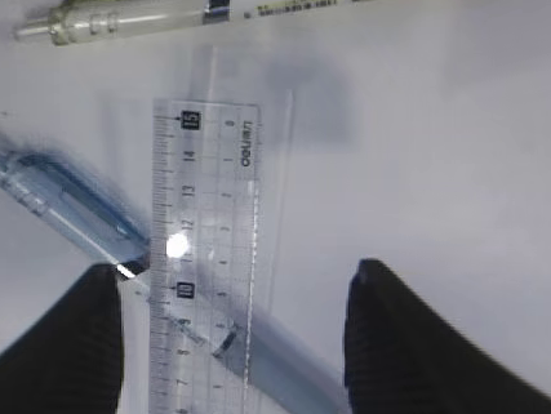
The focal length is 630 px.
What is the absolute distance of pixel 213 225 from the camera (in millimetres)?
183

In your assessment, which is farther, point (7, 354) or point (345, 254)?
point (345, 254)

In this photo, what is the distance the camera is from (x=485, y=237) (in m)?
0.19

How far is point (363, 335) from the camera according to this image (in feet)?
0.36

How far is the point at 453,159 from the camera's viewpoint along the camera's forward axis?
18.5 centimetres

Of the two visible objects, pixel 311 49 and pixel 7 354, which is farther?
pixel 311 49

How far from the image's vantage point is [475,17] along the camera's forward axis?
0.574 ft

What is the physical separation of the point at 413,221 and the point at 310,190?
3.1cm

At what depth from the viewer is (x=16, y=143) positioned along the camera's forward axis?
183 millimetres

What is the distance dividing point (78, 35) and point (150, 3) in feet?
0.07

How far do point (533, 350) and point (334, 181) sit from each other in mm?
78

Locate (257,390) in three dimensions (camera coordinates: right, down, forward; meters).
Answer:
(-0.006, 0.056, 0.202)

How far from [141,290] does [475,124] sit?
108 millimetres

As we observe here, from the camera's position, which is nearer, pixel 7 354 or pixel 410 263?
pixel 7 354

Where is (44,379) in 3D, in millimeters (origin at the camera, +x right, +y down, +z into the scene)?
(-29, 21, 79)

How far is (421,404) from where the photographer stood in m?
0.08

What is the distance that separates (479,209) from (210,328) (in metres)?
0.09

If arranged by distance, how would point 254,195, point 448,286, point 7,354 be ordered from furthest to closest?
point 448,286
point 254,195
point 7,354

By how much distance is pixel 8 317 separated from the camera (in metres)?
0.20

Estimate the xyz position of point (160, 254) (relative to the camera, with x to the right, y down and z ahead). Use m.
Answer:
(-0.034, 0.014, 0.185)

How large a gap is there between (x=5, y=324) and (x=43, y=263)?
0.078 ft

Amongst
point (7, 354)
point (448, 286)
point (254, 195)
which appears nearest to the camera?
point (7, 354)

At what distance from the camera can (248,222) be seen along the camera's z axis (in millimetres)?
185
